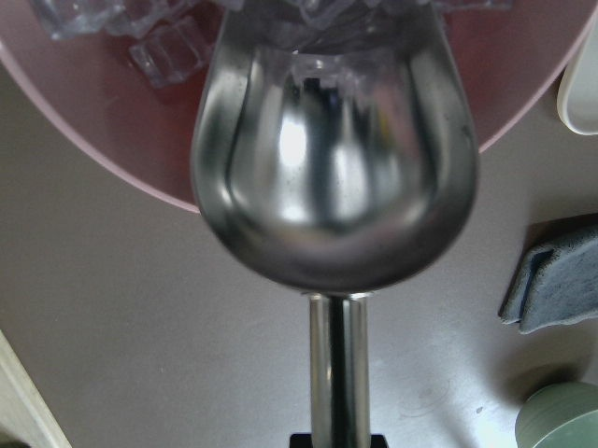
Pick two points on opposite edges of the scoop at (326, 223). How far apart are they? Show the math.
Actual size ≈ 8.8 cm
Opposite edges: (209, 223), (463, 225)
Size in the image = √((463 − 209)² + (225 − 223)²) = 254 px
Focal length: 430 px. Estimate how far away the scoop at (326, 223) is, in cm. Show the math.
Depth = focal length × actual size ÷ size in the image = 430 × 8.8 ÷ 254 = 14.9 cm
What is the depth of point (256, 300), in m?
0.332
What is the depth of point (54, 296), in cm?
28.8
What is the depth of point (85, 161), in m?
0.242
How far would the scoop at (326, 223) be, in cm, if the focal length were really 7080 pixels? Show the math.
Depth = focal length × actual size ÷ size in the image = 7080 × 8.8 ÷ 254 = 245.3 cm
